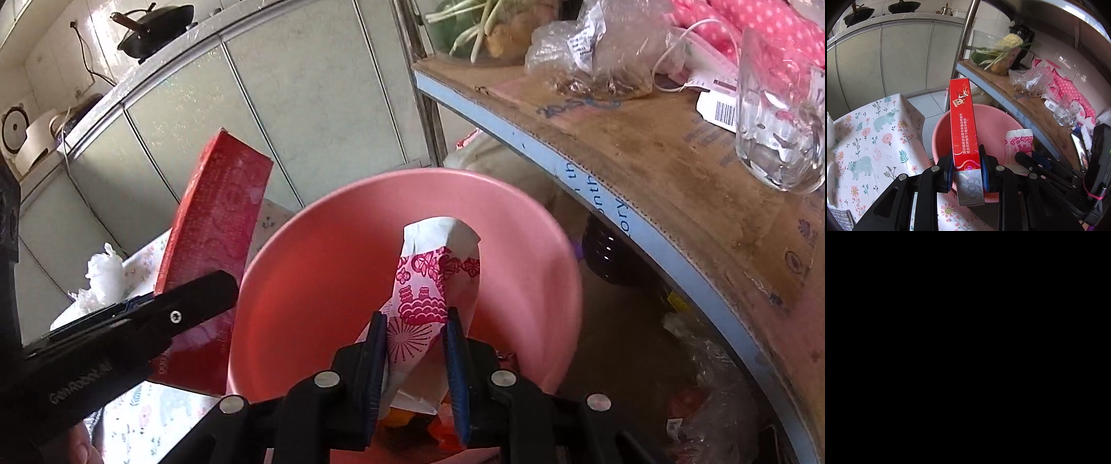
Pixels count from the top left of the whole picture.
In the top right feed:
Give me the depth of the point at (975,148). It's about 98 millimetres away.
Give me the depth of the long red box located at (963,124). It's about 106 millimetres away.
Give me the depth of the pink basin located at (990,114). It's about 286 millimetres away.
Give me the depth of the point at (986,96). It's about 566 millimetres away.
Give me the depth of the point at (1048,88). It's about 358 millimetres away.
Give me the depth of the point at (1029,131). It's about 170 millimetres away.
